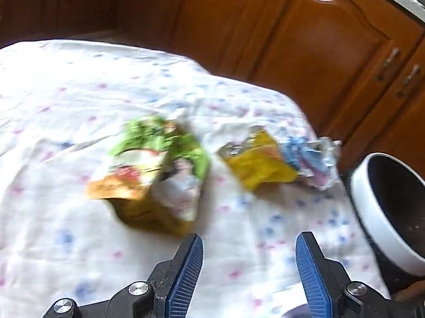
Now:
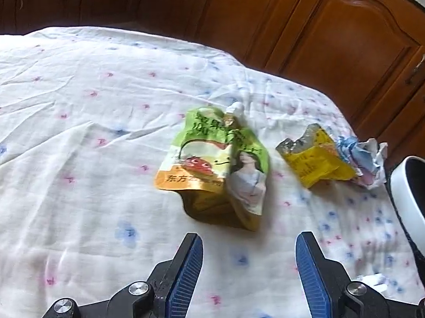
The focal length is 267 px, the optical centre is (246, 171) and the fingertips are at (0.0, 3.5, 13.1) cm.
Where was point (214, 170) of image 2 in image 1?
[143, 177]
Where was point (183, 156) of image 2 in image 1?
[117, 165]
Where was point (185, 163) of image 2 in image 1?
[117, 172]
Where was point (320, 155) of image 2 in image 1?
[258, 157]
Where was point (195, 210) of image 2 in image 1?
[126, 217]
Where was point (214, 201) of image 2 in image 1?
[142, 208]
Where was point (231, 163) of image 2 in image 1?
[164, 170]
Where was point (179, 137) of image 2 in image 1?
[117, 147]
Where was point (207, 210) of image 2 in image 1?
[138, 217]
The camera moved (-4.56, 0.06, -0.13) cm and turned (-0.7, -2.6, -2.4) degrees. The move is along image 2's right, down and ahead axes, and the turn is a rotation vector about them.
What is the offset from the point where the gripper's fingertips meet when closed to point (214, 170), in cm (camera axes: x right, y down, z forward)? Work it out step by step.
In image 1: (143, 177)
Lens distortion: too large to triangulate
Estimated depth ≈ 19.4 cm
Right of the camera = (x − centre x) × depth ÷ focal length = (214 − 246) × 19.4 ÷ 267 = -2.3 cm
Down from the camera = (y − centre y) × depth ÷ focal length = (170 − 171) × 19.4 ÷ 267 = -0.1 cm
From the fingertips = (right, down, depth) − fingertips = (-2.3, -0.1, 19.4) − (0.0, 3.5, 13.1) = (-2.3, -3.6, 6.3) cm
Between the fingers? no
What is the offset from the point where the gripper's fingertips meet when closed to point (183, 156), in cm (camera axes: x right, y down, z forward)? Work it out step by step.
In image 1: (117, 165)
Lens distortion: too large to triangulate
Estimated depth ≈ 19.8 cm
Right of the camera ≈ -4.8 cm
Down from the camera ≈ -1.2 cm
From the fingertips = (right, down, depth) − fingertips = (-4.8, -1.2, 19.8) − (0.0, 3.5, 13.1) = (-4.8, -4.7, 6.7) cm
Between the fingers? no
